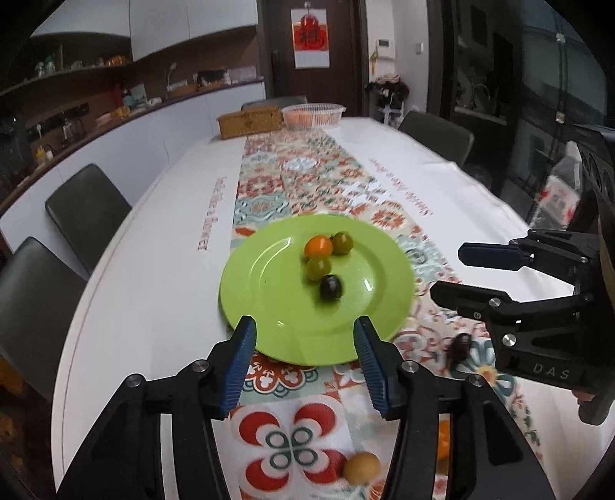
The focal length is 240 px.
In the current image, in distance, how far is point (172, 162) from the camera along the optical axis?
28.10 inches

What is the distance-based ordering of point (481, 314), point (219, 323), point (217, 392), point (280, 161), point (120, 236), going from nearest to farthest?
1. point (217, 392)
2. point (481, 314)
3. point (219, 323)
4. point (120, 236)
5. point (280, 161)

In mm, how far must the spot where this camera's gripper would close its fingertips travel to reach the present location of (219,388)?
70

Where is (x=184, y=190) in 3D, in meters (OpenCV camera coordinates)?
(-0.293, -0.171, 0.503)

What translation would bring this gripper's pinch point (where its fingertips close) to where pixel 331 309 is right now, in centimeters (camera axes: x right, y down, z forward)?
(2.8, 1.5, 11.2)

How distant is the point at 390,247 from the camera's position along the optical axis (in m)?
0.283

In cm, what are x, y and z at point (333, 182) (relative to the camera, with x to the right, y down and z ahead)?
(5.8, -16.2, 46.2)

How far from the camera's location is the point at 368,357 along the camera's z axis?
87 mm

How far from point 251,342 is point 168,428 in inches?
6.46

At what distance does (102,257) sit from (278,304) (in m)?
0.391

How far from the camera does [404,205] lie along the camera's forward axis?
38.6 cm

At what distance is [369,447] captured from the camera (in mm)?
144

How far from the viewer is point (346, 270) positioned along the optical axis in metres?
0.279

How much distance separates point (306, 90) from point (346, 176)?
78.69 inches

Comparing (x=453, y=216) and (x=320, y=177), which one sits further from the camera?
(x=320, y=177)

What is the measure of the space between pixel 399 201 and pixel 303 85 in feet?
6.918

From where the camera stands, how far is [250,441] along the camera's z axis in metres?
0.153

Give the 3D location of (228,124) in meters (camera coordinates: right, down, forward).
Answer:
(-0.303, -0.544, 0.795)

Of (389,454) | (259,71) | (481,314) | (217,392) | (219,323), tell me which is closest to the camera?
(217,392)

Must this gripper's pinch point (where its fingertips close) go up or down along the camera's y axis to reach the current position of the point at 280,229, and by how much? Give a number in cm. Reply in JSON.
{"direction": "up", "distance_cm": 7.8}

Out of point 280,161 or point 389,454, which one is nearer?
point 389,454

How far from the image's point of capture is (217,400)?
0.062 meters

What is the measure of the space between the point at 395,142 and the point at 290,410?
0.795 m

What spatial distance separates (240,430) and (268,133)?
92.5 centimetres

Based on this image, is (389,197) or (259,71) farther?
(259,71)

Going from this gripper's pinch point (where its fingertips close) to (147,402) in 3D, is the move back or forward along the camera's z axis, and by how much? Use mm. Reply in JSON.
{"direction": "back", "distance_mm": 74}

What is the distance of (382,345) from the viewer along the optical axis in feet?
0.288
